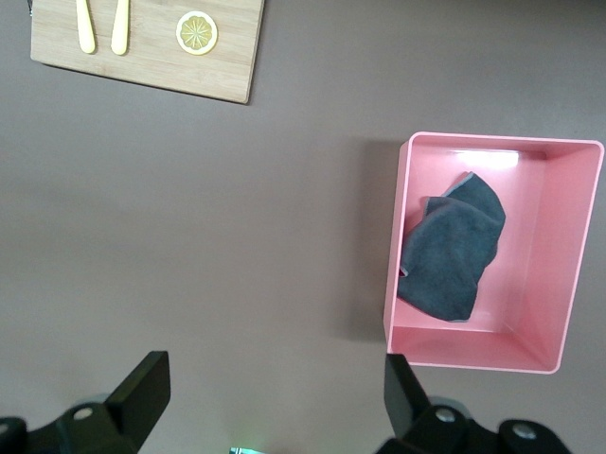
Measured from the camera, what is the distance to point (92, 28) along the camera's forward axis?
21.14 inches

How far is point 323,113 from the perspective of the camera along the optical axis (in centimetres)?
55.6

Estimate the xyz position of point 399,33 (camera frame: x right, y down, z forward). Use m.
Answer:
(0.136, -0.284, 0.529)

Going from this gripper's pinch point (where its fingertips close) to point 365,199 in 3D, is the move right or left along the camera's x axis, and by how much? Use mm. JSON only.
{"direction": "right", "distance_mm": 106}

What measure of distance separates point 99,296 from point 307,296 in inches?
14.23

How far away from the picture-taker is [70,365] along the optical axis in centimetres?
66.3

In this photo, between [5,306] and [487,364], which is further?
[5,306]

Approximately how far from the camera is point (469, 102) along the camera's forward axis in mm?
542

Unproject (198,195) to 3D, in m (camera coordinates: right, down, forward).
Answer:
(-0.172, -0.054, 0.590)

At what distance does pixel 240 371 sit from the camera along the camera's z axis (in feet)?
2.119

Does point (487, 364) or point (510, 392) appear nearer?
point (487, 364)

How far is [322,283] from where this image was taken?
0.608 metres

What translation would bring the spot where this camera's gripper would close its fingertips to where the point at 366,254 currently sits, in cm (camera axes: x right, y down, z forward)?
(11.1, -1.7, 43.2)

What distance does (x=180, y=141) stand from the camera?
0.576 meters

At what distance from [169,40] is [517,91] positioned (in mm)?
518

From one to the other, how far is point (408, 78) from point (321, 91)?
0.130 m

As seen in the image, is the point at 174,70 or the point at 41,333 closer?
the point at 174,70

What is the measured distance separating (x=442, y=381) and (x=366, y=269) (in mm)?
243

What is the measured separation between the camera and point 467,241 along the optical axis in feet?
1.811

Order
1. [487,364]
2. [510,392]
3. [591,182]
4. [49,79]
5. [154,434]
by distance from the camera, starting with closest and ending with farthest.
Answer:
[591,182]
[487,364]
[49,79]
[510,392]
[154,434]

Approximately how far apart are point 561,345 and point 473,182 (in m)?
0.258

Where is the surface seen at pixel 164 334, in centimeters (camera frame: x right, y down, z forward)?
(-24.7, 18.6, 64.0)

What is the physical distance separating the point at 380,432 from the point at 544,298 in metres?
0.363

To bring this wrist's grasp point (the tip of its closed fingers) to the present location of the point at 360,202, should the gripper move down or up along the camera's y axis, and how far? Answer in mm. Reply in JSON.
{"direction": "up", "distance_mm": 100}

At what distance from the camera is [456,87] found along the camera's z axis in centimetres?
53.9

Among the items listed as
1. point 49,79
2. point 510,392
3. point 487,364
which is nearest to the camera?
point 487,364

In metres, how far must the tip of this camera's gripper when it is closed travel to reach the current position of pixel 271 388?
0.537
